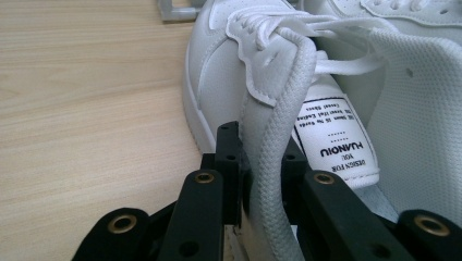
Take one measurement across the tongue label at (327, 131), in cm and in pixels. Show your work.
Physical span ≈ 5.0 cm
Opposite edges: (309, 97), (358, 186)
Apparent span = sqrt((358 - 309)^2 + (186 - 97)^2) = 102 px
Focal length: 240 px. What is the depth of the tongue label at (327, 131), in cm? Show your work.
Distance = focal length * physical span / apparent span = 240 * 5.0 / 102 = 11.8 cm
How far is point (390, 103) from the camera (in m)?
0.101
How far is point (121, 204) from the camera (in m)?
0.141
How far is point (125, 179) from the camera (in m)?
0.150
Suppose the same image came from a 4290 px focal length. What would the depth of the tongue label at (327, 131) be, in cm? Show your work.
Distance = focal length * physical span / apparent span = 4290 * 5.0 / 102 = 210.3 cm
